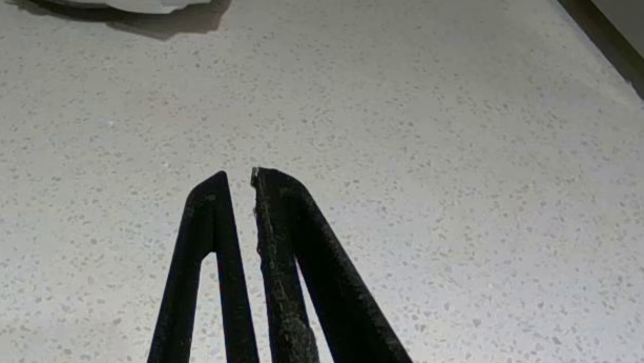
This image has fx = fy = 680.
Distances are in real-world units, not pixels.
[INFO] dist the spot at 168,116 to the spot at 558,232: 0.241 metres
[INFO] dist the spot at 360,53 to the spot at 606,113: 0.163 metres
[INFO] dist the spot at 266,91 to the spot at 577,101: 0.206 metres
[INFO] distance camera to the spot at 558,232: 0.407 metres
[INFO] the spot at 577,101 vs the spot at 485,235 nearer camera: The spot at 485,235
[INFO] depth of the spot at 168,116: 0.435 metres
